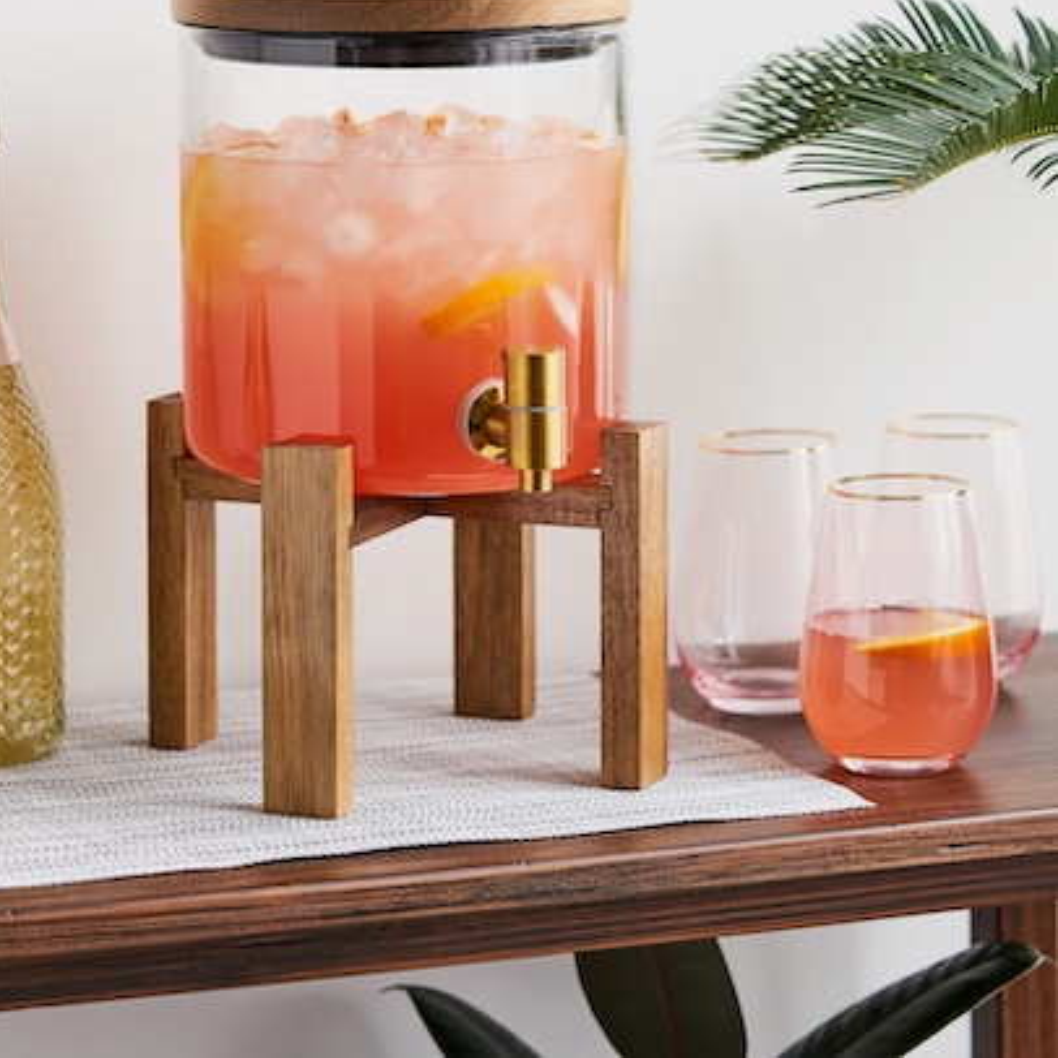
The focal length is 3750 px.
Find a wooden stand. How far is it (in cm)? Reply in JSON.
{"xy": [327, 600], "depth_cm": 154.6}
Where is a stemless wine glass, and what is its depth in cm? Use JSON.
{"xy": [897, 626], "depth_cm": 162.6}
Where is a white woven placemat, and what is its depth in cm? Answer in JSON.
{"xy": [392, 796], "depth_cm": 161.2}
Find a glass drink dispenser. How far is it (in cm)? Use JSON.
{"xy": [402, 212], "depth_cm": 154.4}
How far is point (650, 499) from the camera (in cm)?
158.7
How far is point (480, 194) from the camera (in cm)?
154.5
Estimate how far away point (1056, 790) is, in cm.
162.6
